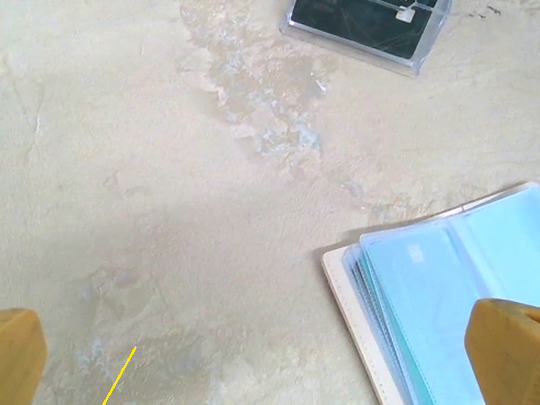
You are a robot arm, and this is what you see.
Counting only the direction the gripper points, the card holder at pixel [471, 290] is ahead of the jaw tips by 11.2 cm.
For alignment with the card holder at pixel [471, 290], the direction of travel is right.
